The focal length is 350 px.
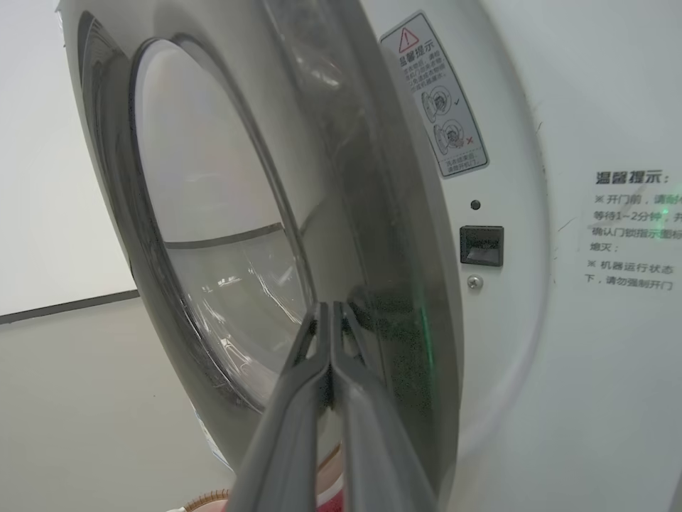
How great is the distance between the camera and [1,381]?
3.201 ft

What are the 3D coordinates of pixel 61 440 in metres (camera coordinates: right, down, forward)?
(-0.639, 0.423, 0.739)

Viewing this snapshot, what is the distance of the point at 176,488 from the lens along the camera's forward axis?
59.7 centimetres

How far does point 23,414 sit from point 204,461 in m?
0.602

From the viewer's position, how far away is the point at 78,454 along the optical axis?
2.275 feet

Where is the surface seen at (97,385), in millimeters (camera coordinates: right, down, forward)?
(-678, 363, 919)

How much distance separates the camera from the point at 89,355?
3.544 ft

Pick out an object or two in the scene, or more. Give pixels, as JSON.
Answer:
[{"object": "warning sticker", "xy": [434, 96]}, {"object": "door", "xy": [390, 235]}, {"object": "latch socket", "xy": [481, 244]}]

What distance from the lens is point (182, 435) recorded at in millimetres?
718

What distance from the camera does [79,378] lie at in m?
0.963

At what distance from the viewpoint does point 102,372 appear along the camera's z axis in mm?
976

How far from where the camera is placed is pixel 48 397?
0.893m
